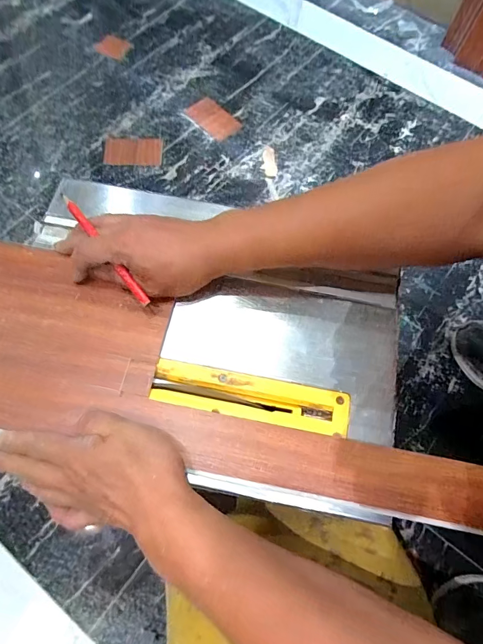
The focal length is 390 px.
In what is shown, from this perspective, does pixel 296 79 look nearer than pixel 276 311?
No

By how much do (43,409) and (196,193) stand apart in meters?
0.571

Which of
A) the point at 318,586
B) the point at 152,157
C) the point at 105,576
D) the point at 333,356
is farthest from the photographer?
the point at 152,157

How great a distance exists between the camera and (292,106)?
89.6 centimetres

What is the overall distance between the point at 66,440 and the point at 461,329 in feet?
2.078

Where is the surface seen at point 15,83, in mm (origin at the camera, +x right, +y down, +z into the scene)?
(-539, -568, 920)

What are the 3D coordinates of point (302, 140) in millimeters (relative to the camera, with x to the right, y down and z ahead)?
(136, -403, 857)

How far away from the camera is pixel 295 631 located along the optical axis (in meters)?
0.228

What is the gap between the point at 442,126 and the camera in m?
0.887

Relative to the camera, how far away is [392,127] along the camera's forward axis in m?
0.885

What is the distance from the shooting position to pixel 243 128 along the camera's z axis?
863 millimetres

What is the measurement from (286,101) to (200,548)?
0.926 m

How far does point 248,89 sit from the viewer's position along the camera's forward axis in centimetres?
91.4

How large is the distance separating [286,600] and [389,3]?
4.407 feet

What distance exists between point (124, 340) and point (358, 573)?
29.6 cm

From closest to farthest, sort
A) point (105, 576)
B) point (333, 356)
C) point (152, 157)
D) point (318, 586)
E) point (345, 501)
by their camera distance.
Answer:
point (318, 586)
point (345, 501)
point (333, 356)
point (105, 576)
point (152, 157)

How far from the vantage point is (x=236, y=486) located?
0.331 meters

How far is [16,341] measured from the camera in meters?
0.370

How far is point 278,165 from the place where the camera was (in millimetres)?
825

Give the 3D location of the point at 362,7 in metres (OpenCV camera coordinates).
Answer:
(0.327, -0.849, 1.044)

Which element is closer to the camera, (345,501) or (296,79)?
(345,501)

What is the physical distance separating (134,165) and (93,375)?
0.581m

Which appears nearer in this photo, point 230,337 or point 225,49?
point 230,337
